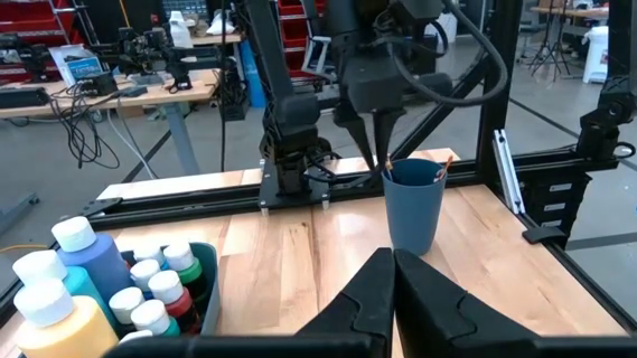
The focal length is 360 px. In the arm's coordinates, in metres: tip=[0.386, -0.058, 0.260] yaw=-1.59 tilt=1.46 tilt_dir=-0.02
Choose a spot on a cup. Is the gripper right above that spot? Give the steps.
Cup: at (412, 213)
Where the gripper would land: below the image
Gap right in the image ≈ 0.050 m
Gap up in the image ≈ 0.329 m
Image right, in the arm's axes = (cos(yaw), sin(yaw)) = (cos(-1.59), sin(-1.59)) = (-0.019, -1.000)
Image up, in the arm's axes = (-sin(yaw), cos(yaw)) = (1.000, -0.019)
Move = gap right × image right + gap up × image up = 0.050 × (-0.019, -1.000) + 0.329 × (1.000, -0.019) = (0.328, -0.056) m
New position = tip + move = (0.386, -0.058) + (0.328, -0.056) = (0.714, -0.114) m
Length of the move = √(0.328² + (-0.056)²) = 0.333 m
Lined up (within 0.02 m)? 0.333 ≥ 0.02, so no
